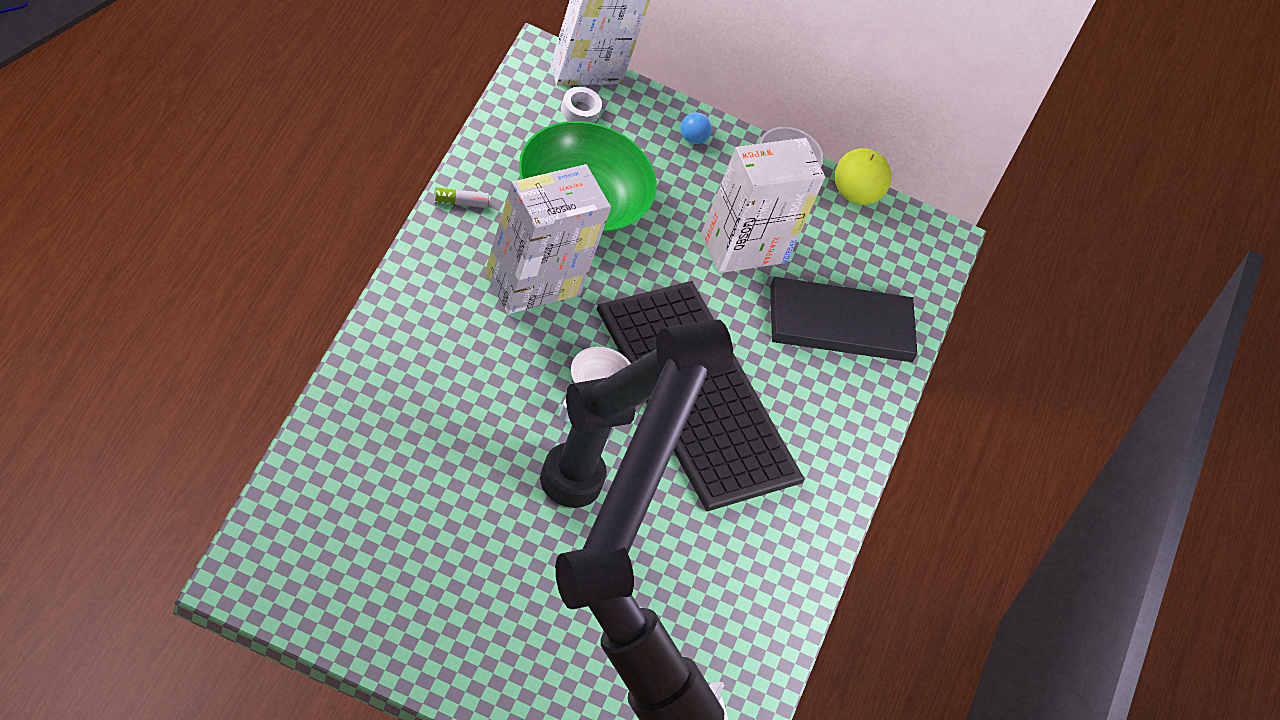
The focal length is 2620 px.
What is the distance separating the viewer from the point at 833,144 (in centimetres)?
384.0

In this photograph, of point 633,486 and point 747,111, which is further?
point 747,111

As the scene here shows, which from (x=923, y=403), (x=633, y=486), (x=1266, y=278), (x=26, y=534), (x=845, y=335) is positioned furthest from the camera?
(x=1266, y=278)

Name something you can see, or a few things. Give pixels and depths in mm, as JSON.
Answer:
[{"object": "keyboard", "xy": [724, 411], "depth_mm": 3079}, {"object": "battery", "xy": [461, 197], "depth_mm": 3178}]

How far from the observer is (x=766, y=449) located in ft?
10.043

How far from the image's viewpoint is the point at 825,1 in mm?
3646

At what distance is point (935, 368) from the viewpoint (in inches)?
166.60

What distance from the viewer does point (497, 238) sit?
3082 millimetres

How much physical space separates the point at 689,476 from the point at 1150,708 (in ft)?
4.009

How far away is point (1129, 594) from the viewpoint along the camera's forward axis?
2.989 metres

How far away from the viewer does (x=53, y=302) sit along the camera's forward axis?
3.911 metres

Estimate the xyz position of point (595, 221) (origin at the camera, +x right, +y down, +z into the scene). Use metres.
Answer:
(-0.052, -0.160, 3.029)

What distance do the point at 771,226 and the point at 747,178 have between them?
0.313 feet

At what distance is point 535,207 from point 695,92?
92.3 centimetres

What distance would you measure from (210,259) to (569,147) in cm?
96.1

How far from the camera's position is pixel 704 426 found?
306.0 centimetres

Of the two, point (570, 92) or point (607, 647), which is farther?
point (570, 92)

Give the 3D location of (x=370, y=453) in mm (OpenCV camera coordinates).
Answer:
(-304, 105, 2951)
